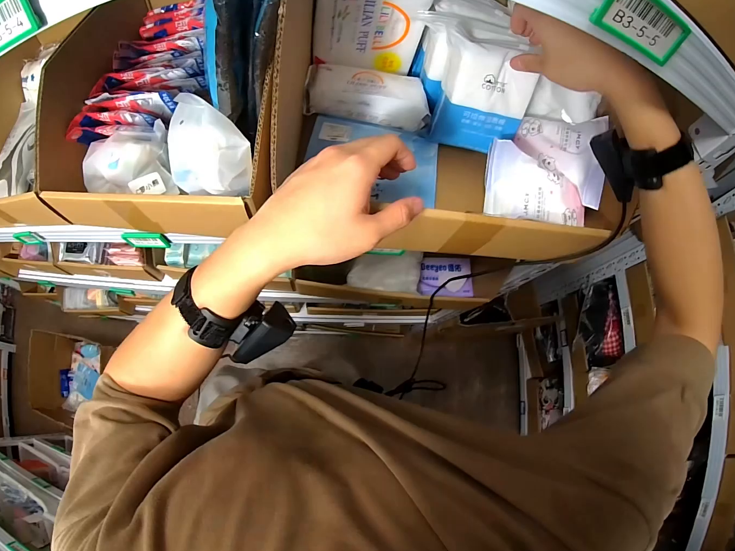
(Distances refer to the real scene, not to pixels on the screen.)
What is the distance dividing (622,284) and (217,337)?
48.57 inches

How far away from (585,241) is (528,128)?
0.546 ft

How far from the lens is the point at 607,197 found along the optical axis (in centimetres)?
35.0

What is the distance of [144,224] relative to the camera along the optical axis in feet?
1.092

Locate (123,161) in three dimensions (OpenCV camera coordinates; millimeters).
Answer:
(-279, -129, 290)

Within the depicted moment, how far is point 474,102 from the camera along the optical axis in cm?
35.4

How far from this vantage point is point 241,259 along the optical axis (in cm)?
22.4

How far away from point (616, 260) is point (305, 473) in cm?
122.3

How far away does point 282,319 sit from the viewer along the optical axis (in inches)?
11.07

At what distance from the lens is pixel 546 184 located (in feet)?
1.105

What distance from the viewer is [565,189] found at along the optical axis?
34.6 cm

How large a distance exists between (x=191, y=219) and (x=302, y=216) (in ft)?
0.546

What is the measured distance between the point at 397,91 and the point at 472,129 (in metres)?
0.110

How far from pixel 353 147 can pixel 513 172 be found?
20.5 centimetres

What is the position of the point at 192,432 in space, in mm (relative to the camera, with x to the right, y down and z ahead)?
(-158, 145, 250)

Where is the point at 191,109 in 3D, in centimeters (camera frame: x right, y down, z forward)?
(-17.0, -15.9, 26.1)

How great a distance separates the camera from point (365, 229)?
24.0 centimetres

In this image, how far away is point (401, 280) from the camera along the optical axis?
0.661 m
